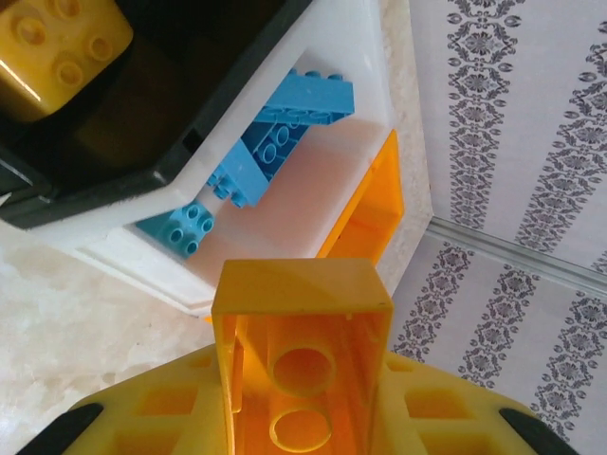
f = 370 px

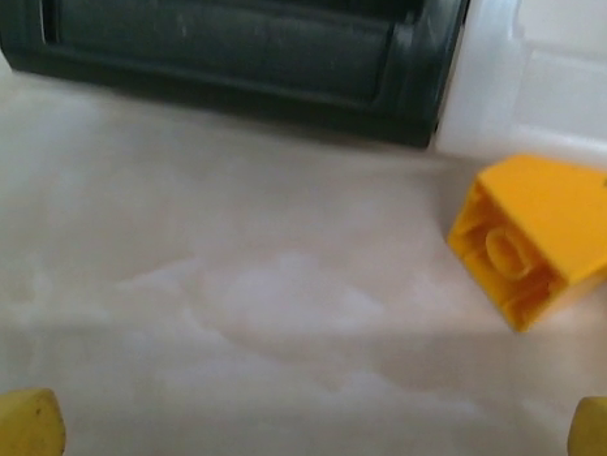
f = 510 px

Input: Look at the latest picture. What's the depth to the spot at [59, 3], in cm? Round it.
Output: 14
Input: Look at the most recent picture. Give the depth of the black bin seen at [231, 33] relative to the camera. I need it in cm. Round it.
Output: 13
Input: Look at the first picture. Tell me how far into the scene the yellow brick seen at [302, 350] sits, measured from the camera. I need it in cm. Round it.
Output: 8
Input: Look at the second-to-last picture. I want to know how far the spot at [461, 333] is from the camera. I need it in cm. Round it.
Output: 77
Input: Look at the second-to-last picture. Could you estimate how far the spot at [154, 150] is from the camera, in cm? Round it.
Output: 12
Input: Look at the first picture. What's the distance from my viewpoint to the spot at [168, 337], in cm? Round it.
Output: 27
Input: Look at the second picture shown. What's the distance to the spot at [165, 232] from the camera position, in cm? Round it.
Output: 15
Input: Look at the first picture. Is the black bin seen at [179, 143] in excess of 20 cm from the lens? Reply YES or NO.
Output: NO
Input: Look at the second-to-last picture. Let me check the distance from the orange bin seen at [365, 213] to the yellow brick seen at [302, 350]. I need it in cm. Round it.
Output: 29
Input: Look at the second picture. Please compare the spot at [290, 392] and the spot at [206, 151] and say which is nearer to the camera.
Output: spot at [290, 392]
